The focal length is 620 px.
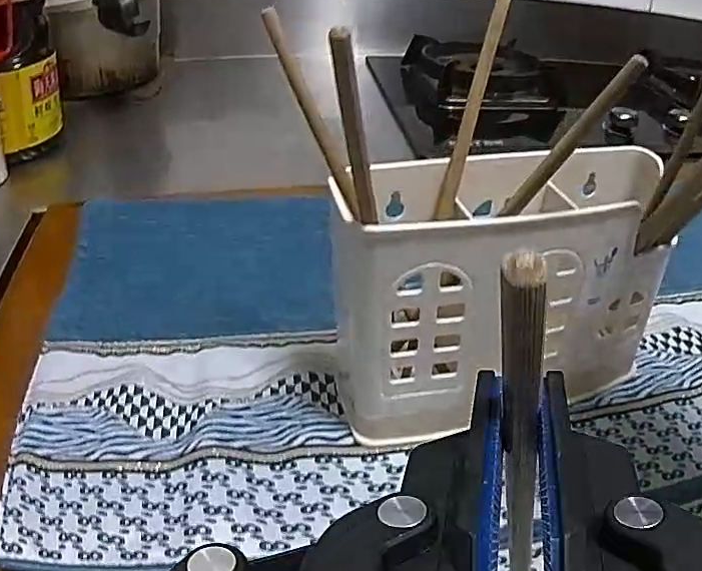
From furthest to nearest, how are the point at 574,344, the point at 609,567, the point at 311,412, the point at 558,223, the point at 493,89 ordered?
the point at 493,89 → the point at 311,412 → the point at 574,344 → the point at 558,223 → the point at 609,567

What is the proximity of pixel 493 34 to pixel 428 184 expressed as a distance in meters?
0.09

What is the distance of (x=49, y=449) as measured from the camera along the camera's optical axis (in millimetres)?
334

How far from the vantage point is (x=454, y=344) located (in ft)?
1.02

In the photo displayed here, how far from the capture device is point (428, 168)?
316 millimetres

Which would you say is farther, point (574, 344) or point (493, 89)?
point (493, 89)

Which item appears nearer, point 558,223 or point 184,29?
point 558,223

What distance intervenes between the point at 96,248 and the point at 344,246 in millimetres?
299

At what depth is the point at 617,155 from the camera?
0.34 meters

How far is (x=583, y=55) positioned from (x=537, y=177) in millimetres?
1005

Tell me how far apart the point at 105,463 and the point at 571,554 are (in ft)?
1.04

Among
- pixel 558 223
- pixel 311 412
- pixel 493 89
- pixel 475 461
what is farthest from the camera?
pixel 493 89

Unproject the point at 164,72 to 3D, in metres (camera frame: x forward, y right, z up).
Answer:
(0.946, -0.322, 0.333)

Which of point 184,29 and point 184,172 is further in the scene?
point 184,29

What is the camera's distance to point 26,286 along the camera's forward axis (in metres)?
0.48

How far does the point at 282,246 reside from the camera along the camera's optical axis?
0.49 metres

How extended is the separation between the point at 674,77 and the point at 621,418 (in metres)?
0.83

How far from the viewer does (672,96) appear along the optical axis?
907 millimetres

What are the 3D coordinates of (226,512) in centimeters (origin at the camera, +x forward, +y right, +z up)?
(30.6, -7.0, -11.7)

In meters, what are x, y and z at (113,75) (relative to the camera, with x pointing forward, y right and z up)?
(0.833, -0.367, 0.291)

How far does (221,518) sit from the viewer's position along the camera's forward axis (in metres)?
0.30

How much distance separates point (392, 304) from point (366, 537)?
21.0 centimetres

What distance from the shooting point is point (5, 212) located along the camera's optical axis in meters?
0.59
